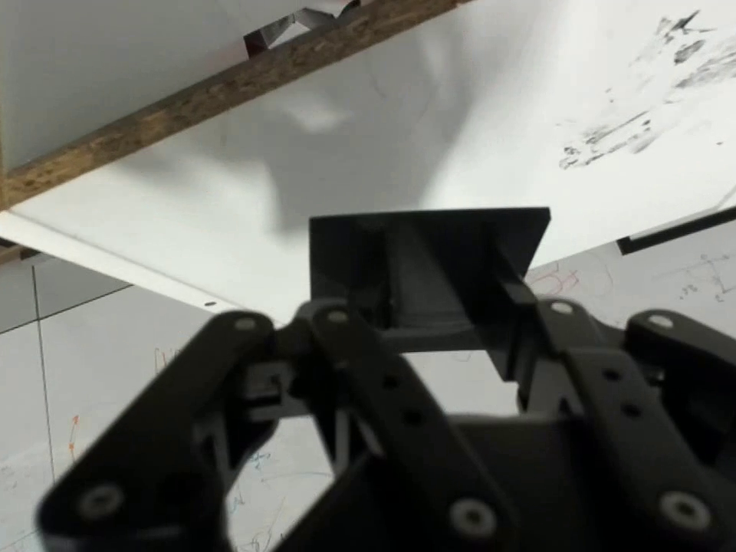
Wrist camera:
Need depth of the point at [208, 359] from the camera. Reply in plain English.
Along the camera's viewing axis, the point at [208, 359] is 10.8 cm out.
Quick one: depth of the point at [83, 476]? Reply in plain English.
The z-distance from the camera to the point at [83, 476] is 7.9 cm.
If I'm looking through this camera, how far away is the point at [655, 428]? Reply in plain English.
Judging by eye, the point at [655, 428] is 8.8 cm from the camera.
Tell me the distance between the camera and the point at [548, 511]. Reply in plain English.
From the lens, the point at [548, 511] is about 8.0 cm away.
